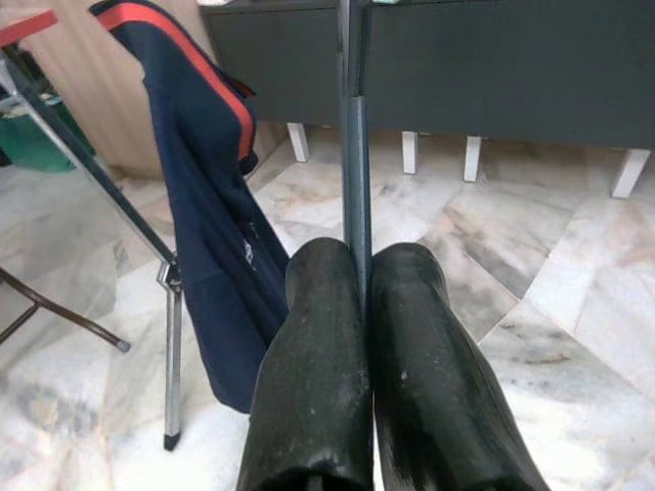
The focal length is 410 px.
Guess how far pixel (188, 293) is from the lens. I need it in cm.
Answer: Approx. 29.5 cm.
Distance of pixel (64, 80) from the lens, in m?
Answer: Approx. 1.244 m.
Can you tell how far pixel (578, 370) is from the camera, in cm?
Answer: Approx. 79.5 cm.
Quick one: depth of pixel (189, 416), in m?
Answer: Approx. 0.849 m.
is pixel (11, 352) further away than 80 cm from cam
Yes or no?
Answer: Yes.
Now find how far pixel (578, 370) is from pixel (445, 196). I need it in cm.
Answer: Approx. 58.3 cm.
